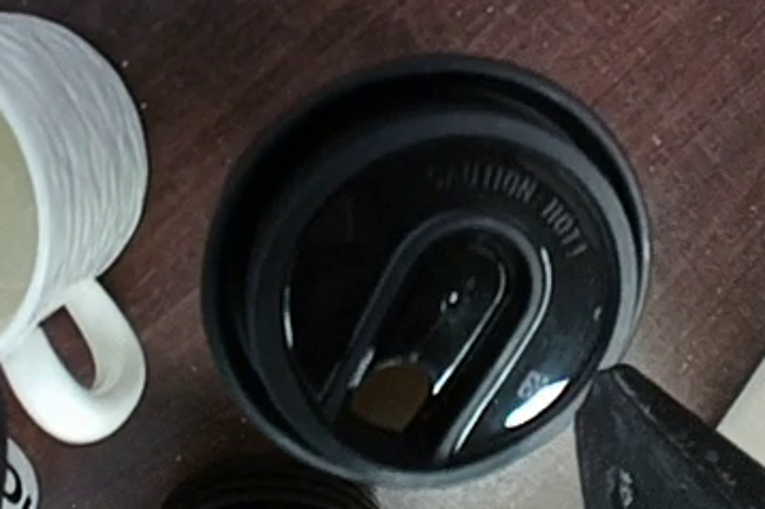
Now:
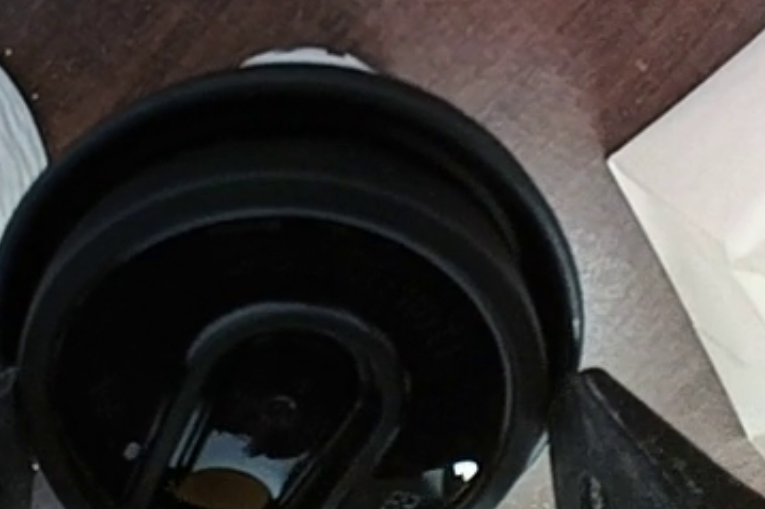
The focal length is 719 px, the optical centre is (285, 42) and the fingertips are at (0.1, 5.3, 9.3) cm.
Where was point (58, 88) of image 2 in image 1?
[166, 101]
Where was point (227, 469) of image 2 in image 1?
[397, 368]
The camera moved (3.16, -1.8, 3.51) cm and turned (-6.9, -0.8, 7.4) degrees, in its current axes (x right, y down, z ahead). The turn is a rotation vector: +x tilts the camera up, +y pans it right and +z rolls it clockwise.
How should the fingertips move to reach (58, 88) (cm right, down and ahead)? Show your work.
Same point in image 1: (166, 101)
Lens distortion: small
Corrected for the turn = (166, 101) rotated by (6.9, 0.8, -7.4) degrees = (180, 29)
Parallax in x = 180 − 58 = 122 px
Pixels from centre = 180 − 285 = -105 px
Depth = (focal length × move right − pixels from centre × move ahead) ÷ parallax = (719 × 3.16 − (-105) × 3.51) ÷ 122 = (2272.04 − (-368.55)) ÷ 122 = 2640.59 ÷ 122 = 21.6 cm
Right of the camera ≈ -7.1 cm
Down from the camera ≈ 1.4 cm
From the fingertips = (right, down, depth) − fingertips = (-7.1, 1.4, 21.6) − (0.1, 5.3, 9.3) = (-7.2, -3.9, 12.3) cm
Is that point where the fingertips would close? no
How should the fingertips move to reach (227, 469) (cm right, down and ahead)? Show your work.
Same point in image 1: (397, 368)
Lens distortion: too large to triangulate
Estimated depth ≈ 9.1 cm
Right of the camera ≈ -0.8 cm
Down from the camera ≈ 6.2 cm
From the fingertips = (right, down, depth) − fingertips = (-0.8, 6.2, 9.1) − (0.1, 5.3, 9.3) = (-0.9, 0.9, -0.2) cm
Is that point where the fingertips would close? yes
